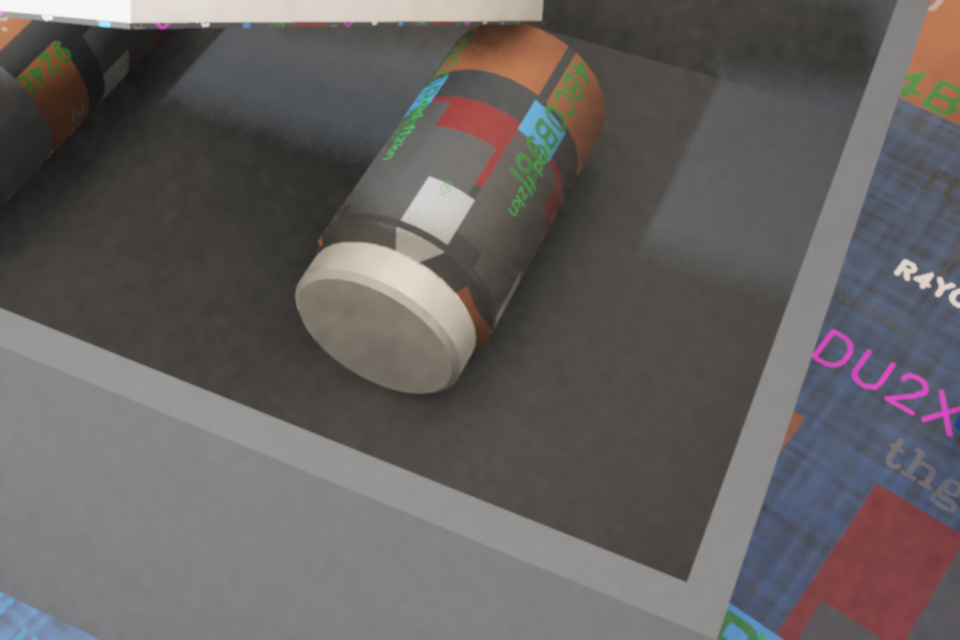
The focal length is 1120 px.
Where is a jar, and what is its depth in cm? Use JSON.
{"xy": [453, 209], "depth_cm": 33.4}
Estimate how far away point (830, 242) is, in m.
0.184
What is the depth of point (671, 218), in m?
0.409
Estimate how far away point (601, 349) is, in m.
0.375
